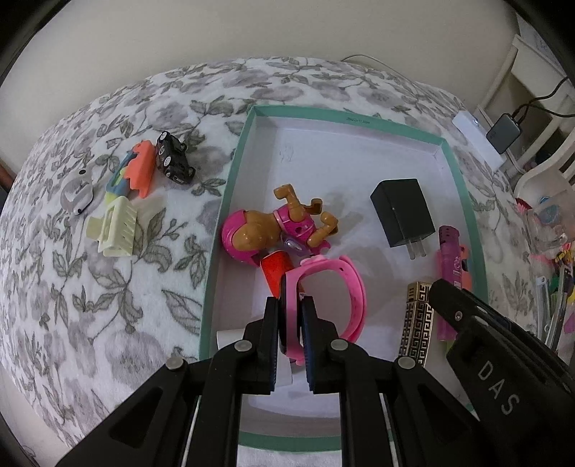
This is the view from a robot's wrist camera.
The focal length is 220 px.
- Measure the straight-line distance from the surface at <148, 193> to the surface at <418, 268>. Reply in plain English.
- About 0.275m, straight-line.
- Please estimate how far the surface at <177, 164> lies from the surface at <223, 231>. Reply in plain English.
- Estimated: 0.099m.
- Estimate the distance from the camera to the surface at <190, 218>. Reply in plain English.
- I'd say 0.187m.
- Estimate depth: the surface at <177, 164>. Reply in plain English.
- About 0.183m from the camera.
